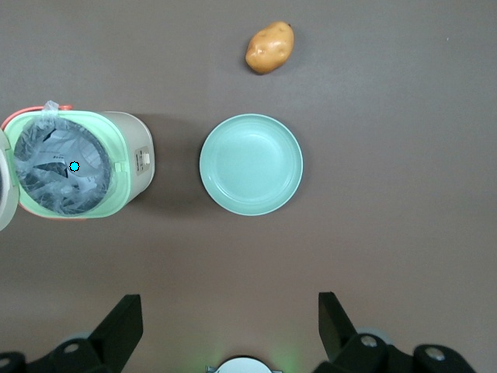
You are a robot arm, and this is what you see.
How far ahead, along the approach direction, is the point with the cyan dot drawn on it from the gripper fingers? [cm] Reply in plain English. Roughly 27.7cm.
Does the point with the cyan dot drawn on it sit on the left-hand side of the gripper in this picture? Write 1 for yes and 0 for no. 1
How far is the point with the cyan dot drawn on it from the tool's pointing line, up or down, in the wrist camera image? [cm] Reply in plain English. Nudge it 4.7cm up.
